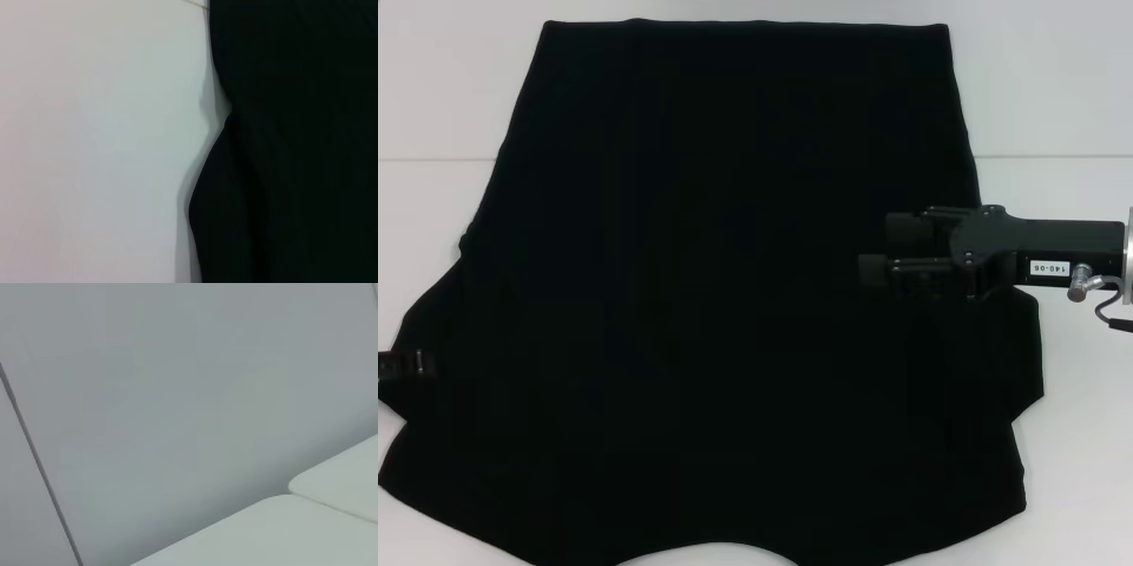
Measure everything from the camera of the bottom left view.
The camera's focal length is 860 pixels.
Q: Could you work out the distance between the spot at pixel (372, 325) and the spot at pixel (358, 508)? Report lengths in cm.
A: 24.1 cm
Q: Along the viewing direction, how far away is the spot at pixel (246, 336)? Report lengths in cm.
A: 86.0 cm
Q: Tell me the distance from the viewpoint to the spot at pixel (86, 396). Report lengths in cm.
A: 80.6 cm
Q: how far is it the spot at pixel (246, 336) to the spot at pixel (86, 396)
Report lengths in cm.
A: 17.2 cm
Q: Which object lies further away from the lens, the spot at pixel (372, 325) or the spot at pixel (358, 508)?
A: The spot at pixel (372, 325)
Q: What's the distance from my viewpoint to the spot at pixel (115, 406)? Report lengths in cm.
A: 81.8 cm
Q: Guess how far the spot at pixel (6, 448) is from the lens. Report lengths in cm.
A: 78.5 cm
Q: What depth would a depth sensor at the camera report for the spot at pixel (73, 500)? Report lengths in cm.
A: 81.8 cm
